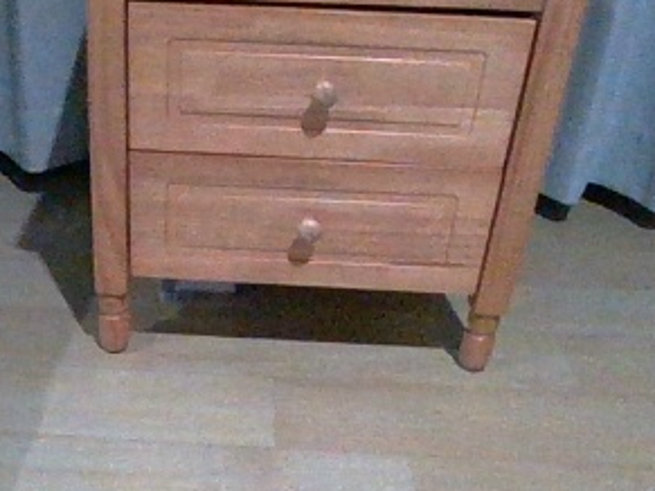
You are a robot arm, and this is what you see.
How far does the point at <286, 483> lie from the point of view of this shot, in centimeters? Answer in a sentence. The depth of the point at <286, 483> is 84.7 centimeters.
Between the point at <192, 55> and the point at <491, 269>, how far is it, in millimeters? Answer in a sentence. Going straight from the point at <491, 269> to the point at <192, 55> covers 369 millimeters.
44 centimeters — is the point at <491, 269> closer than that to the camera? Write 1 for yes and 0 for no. 0
